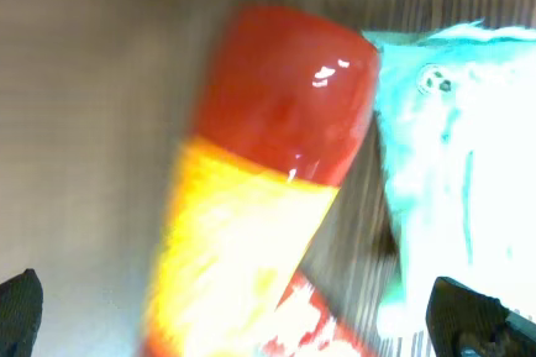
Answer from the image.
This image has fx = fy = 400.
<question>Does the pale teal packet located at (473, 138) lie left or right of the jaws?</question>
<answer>right</answer>
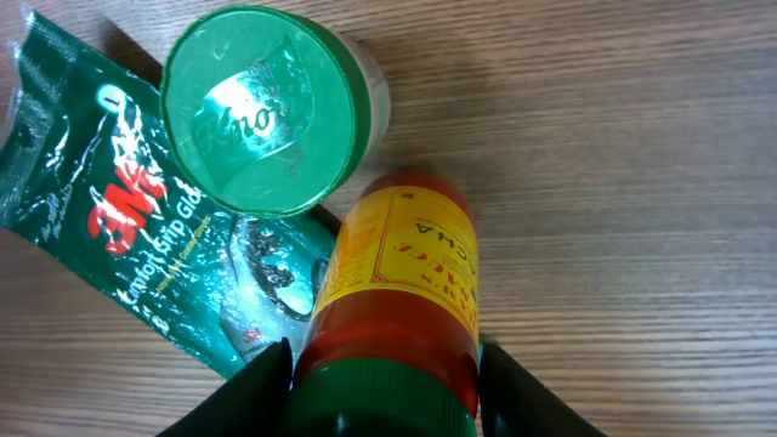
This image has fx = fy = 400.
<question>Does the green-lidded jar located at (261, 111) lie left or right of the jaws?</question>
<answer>left</answer>
